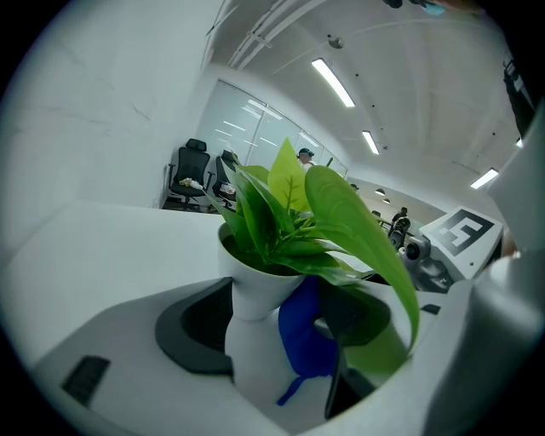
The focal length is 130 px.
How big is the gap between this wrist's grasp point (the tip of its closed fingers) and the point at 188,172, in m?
2.32

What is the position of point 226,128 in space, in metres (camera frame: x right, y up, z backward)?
(-0.881, 1.642, -2.025)

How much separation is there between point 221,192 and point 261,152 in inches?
49.98

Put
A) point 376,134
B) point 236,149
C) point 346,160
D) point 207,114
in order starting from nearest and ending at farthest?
point 207,114
point 236,149
point 376,134
point 346,160

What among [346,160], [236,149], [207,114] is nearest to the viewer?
[207,114]

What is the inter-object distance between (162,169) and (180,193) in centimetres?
40.3

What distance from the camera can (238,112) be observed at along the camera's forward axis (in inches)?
78.55

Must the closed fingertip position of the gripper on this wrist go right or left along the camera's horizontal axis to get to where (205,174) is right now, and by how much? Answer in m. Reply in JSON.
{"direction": "left", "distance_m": 1.281}

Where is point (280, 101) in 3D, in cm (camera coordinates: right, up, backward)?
(12.8, 254.7, -228.6)

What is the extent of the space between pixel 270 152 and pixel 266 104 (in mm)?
1056

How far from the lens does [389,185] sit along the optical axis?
3808mm

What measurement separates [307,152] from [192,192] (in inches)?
71.15

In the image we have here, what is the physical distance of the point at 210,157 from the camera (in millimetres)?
2088

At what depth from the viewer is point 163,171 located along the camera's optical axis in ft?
4.44

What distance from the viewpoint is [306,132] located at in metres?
2.98

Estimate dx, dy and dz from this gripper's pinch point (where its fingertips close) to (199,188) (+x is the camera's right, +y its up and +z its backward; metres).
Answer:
(-1.115, 0.474, -1.616)

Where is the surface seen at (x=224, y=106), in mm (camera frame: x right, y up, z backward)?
(-905, 1999, -1807)

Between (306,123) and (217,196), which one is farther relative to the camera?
(306,123)

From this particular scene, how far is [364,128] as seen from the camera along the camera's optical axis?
9.950 ft

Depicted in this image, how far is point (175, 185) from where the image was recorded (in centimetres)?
155.4

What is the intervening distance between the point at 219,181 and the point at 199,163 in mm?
457

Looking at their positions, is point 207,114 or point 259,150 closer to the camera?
point 207,114

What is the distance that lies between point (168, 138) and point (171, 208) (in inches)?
41.68

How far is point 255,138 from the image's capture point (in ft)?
7.90

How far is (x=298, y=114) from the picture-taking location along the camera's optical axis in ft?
8.65
